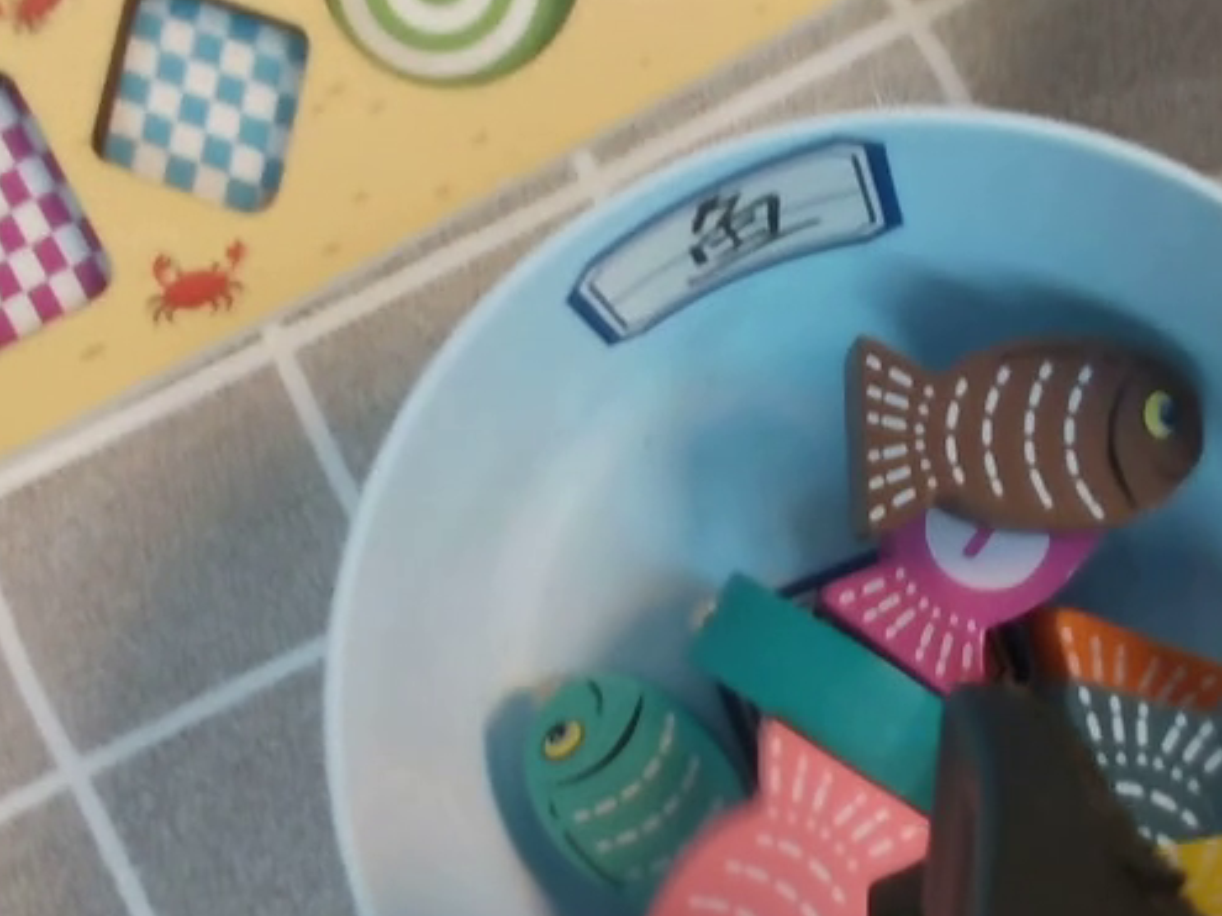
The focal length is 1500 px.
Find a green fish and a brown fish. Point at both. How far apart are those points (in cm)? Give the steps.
Green fish: at (611, 778), depth: about 17.9 cm
Brown fish: at (1030, 433), depth: about 17.1 cm
Gap in the image plane: about 6.3 cm
Depth gap = 17.9 - 17.1 = 0.8 cm
Straight-line distance = sqrt(gap in the image plane^2 + depth gap^2) = sqrt(6.3^2 + 0.8^2) = 6.4 cm
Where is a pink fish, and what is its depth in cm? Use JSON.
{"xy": [771, 902], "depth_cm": 16.6}
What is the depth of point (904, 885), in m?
0.171
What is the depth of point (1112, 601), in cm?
19.1
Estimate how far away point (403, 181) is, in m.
0.200
